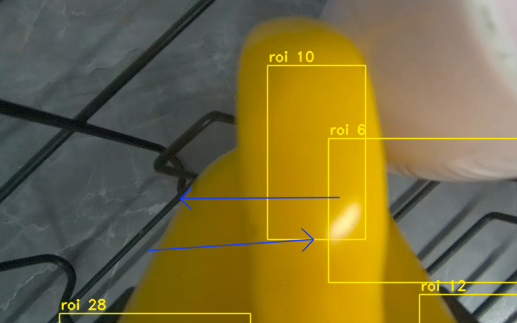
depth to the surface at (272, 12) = 0.18 m.
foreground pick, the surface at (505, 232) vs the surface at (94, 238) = The surface at (505, 232).
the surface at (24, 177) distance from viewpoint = 0.21 m.
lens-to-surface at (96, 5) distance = 0.20 m.
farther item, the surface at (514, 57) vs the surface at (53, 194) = The surface at (53, 194).
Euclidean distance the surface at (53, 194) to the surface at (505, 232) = 0.25 m.
